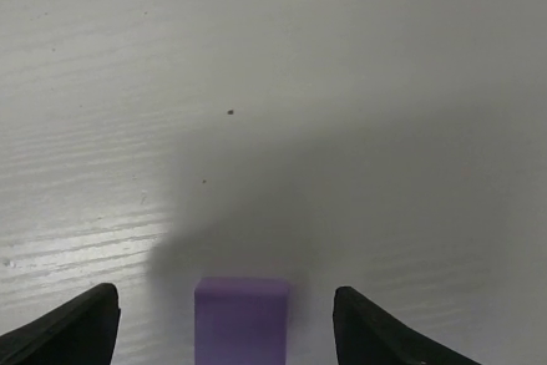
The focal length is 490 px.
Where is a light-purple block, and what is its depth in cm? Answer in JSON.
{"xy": [241, 312], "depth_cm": 15.4}
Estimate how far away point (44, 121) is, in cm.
16.5
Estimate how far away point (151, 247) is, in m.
0.169
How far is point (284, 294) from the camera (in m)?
0.153
